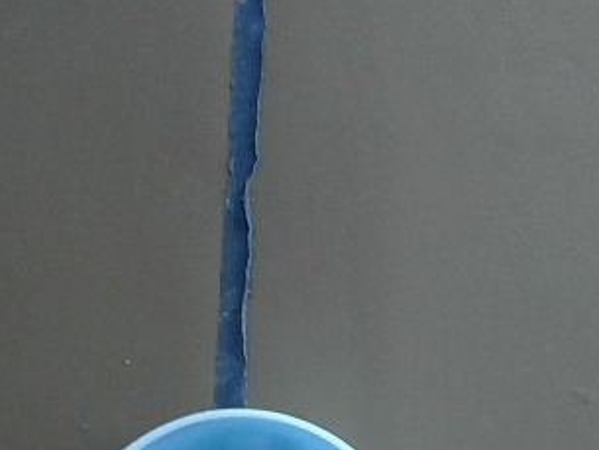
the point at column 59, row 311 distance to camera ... 0.27 meters.
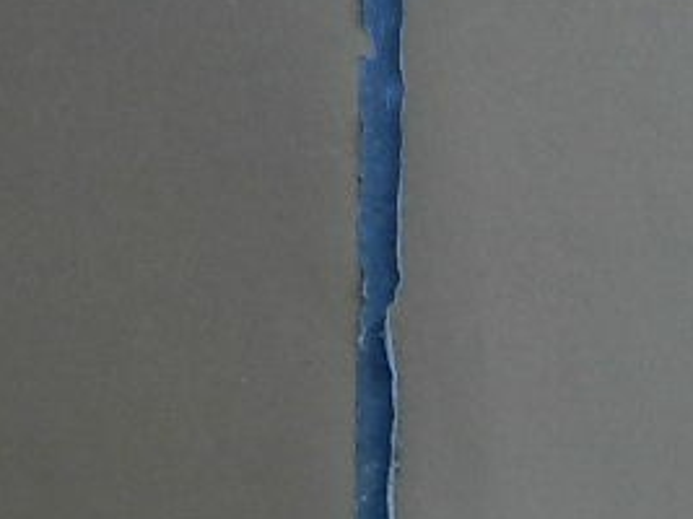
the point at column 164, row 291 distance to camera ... 0.26 meters.
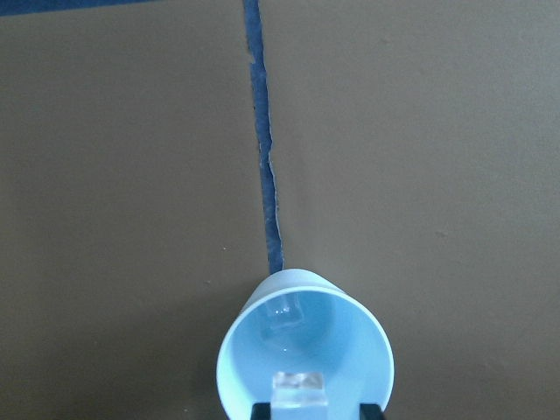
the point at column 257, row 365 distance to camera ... 0.23 meters.
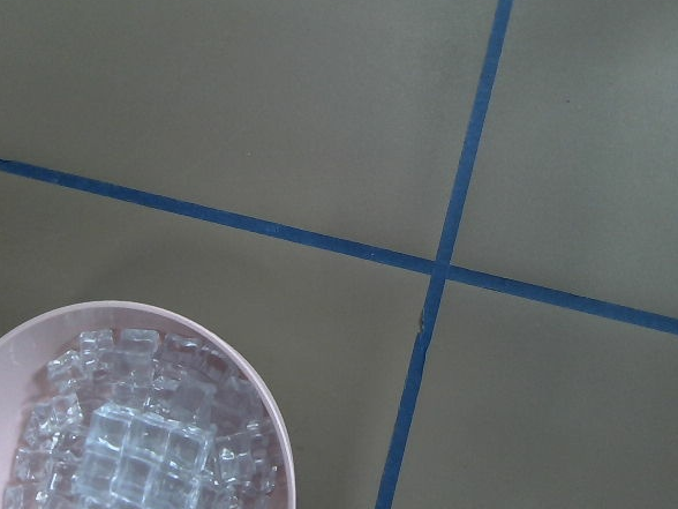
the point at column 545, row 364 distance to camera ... 0.35 meters.
